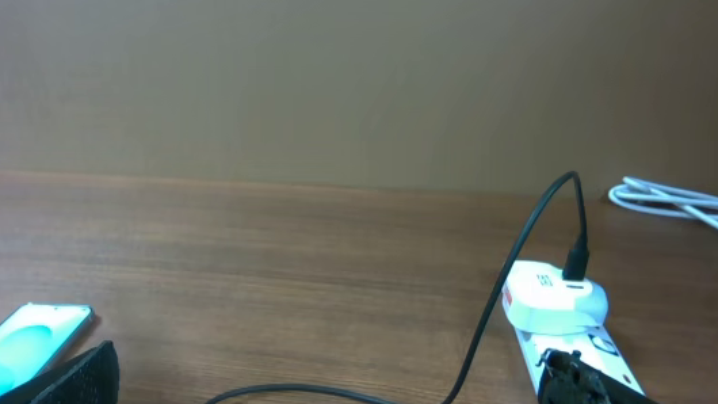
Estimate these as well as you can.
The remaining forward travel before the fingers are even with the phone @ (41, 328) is 0.21 metres.
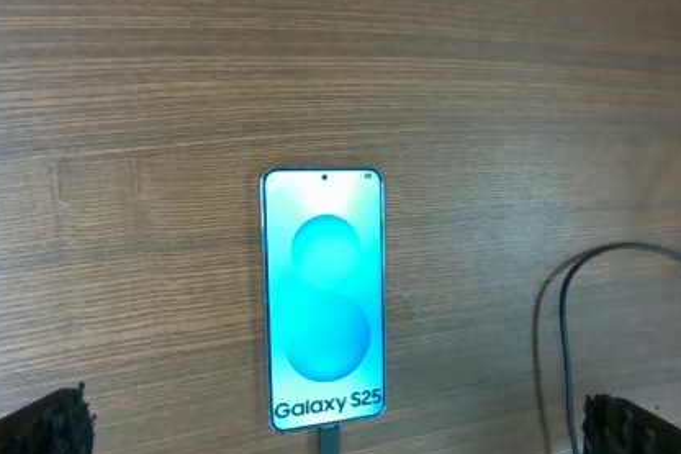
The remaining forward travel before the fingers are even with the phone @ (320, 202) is 0.20 metres.
